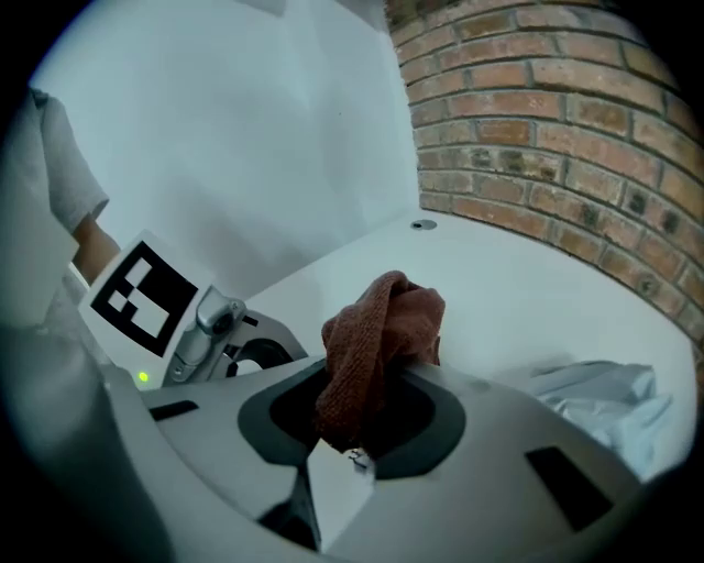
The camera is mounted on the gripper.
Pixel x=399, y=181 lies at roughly 0.43m from the camera.
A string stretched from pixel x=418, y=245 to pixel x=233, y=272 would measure 0.47m.
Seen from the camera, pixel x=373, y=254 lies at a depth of 0.35m.
